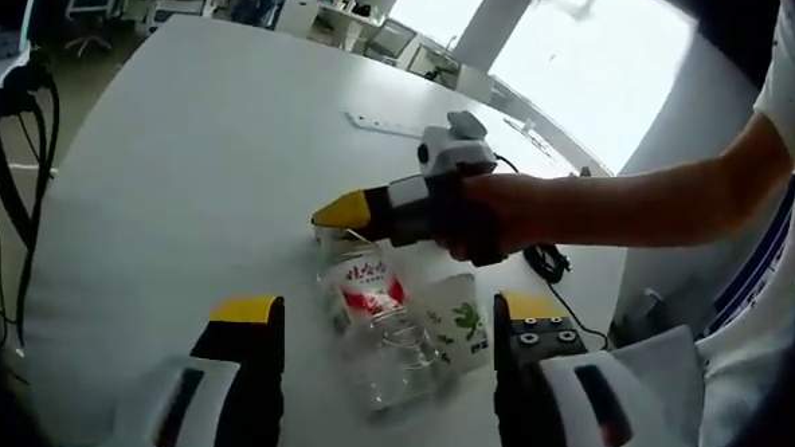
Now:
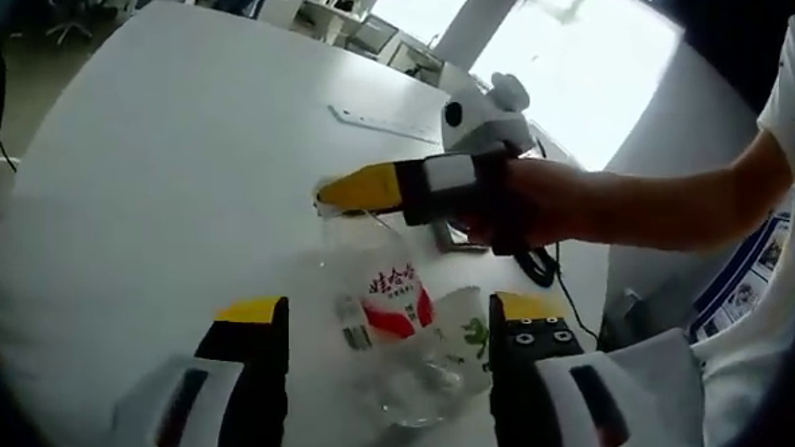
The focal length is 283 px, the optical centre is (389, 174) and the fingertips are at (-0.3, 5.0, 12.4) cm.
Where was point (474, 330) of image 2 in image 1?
[465, 314]
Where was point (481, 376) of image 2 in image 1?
[469, 357]
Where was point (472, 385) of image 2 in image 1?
[460, 366]
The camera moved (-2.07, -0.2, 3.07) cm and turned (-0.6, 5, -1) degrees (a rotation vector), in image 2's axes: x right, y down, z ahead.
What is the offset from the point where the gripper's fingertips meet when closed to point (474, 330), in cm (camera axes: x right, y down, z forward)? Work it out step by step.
Match in image 1: (465, 314)
Lens distortion: too large to triangulate
Depth by eye ≈ 17.6 cm
Right of the camera ≈ 6.1 cm
Down from the camera ≈ 11.3 cm
Offset = (right, down, depth) − fingertips = (6.1, 11.3, 17.6) − (-0.3, 5.0, 12.4) = (6.4, 6.3, 5.2) cm
Between the fingers? no
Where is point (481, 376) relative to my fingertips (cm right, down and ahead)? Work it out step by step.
Match in image 1: (469, 357)
Lens distortion: too large to triangulate
Depth by eye ≈ 15.6 cm
Right of the camera ≈ 6.5 cm
Down from the camera ≈ 14.4 cm
Offset = (right, down, depth) − fingertips = (6.5, 14.4, 15.6) − (-0.3, 5.0, 12.4) = (6.8, 9.4, 3.2) cm
Between the fingers? no
